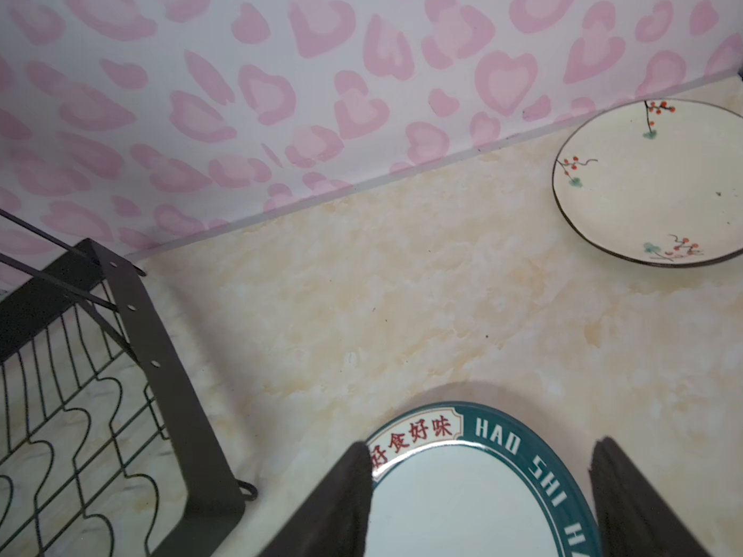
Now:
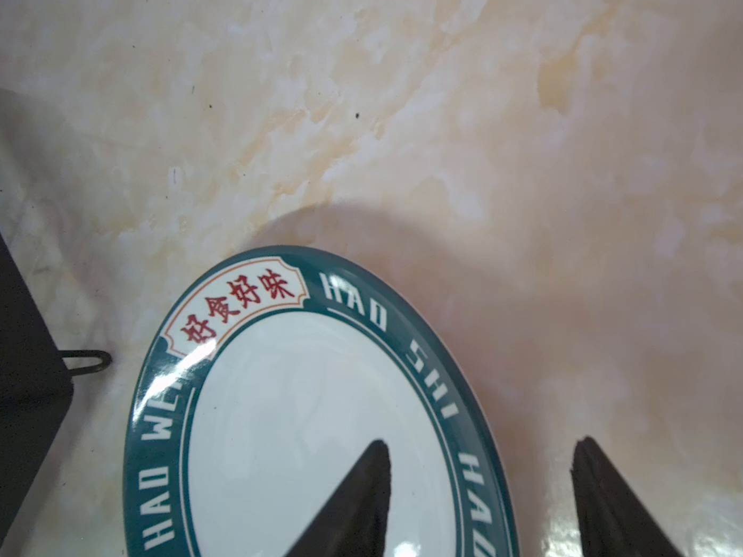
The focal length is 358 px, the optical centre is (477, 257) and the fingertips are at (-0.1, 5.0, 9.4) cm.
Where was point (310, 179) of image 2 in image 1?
[454, 367]
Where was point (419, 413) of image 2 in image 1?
[533, 508]
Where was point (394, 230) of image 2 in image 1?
[510, 399]
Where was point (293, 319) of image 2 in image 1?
[446, 451]
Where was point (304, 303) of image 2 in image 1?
[457, 439]
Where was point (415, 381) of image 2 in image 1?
[532, 485]
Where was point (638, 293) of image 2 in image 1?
[646, 436]
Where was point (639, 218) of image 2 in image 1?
[640, 398]
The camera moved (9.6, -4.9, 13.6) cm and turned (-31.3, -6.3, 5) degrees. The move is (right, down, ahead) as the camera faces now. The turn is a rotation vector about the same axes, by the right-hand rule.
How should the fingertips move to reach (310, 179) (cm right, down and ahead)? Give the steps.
Same point in image 1: (454, 367)
Lens distortion: small
Without the rotation = (454, 367) rotated by (31.3, 6.3, -5) degrees = (495, 166)
Disparity in x = 495 - 310 = 185 px
Pixels from centre = 495 - 477 = 18 px
Depth = (focal length × move right - pixels from centre × move ahead) / disparity = (358 × 9.6 - 18 × 13.6) / 185 = (3436.8 - 244.8) / 185 = 3192 / 185 = 17.3 cm
Right of the camera ≈ -8.1 cm
Down from the camera ≈ -3.6 cm
Offset = (right, down, depth) - fingertips = (-8.1, -3.6, 17.3) - (-0.1, 5.0, 9.4) = (-8.0, -8.6, 7.9) cm
Between the fingers? no
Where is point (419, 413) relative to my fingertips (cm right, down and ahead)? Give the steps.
Same point in image 1: (533, 508)
Lens distortion: small
Without the rotation = (533, 508) rotated by (31.3, 6.3, -5) degrees = (572, 277)
Disparity in x = 572 - 419 = 153 px
Pixels from centre = 572 - 477 = 95 px
Depth = (focal length × move right - pixels from centre × move ahead) / disparity = (358 × 9.6 - 95 × 13.6) / 153 = (3436.8 - 1292) / 153 = 2144.8 / 153 = 14.0 cm
Right of the camera ≈ -2.3 cm
Down from the camera ≈ 5.8 cm
Offset = (right, down, depth) - fingertips = (-2.3, 5.8, 14.0) - (-0.1, 5.0, 9.4) = (-2.2, 0.8, 4.6) cm
Between the fingers? no
